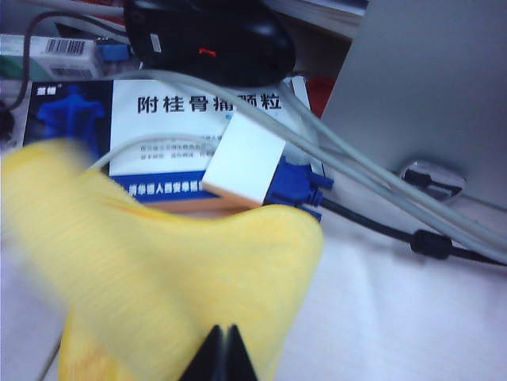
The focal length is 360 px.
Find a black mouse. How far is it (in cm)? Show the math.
Location: (206, 40)
Opposite edges: (130, 44), (293, 44)
Size in pixels = 293 − 130 = 163 px
Actual size ≈ 11.0 cm
Distance from the camera = focal length × actual size / size in pixels = 360 × 11.0 / 163 = 24.3 cm
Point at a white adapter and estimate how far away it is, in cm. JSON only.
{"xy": [242, 159], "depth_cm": 22.2}
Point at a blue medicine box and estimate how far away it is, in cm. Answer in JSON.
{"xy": [190, 127], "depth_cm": 24.3}
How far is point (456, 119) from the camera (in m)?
0.21
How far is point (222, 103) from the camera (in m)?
0.25
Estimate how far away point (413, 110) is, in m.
0.21
